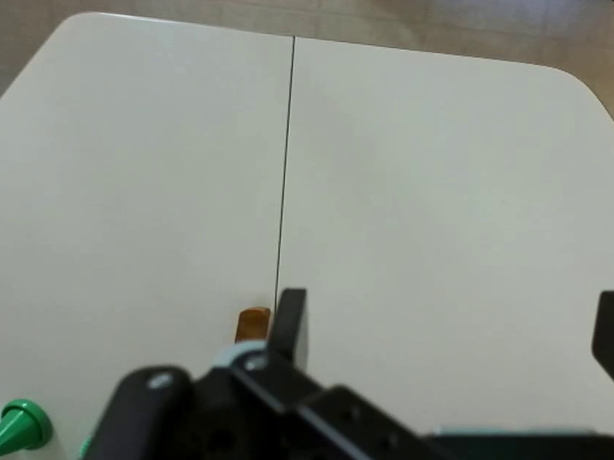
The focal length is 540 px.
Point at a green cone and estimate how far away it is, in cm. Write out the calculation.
Pixel: (24, 429)
Edge pixels: (6, 405), (17, 451)
Apparent span = sqrt((17 - 6)^2 + (451 - 405)^2) = 47 px
Physical span ≈ 6.1 cm
Distance from the camera = focal length * physical span / apparent span = 540 * 6.1 / 47 = 70.1 cm
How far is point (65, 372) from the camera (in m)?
0.644
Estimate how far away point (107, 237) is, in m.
0.567
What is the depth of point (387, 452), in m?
0.083
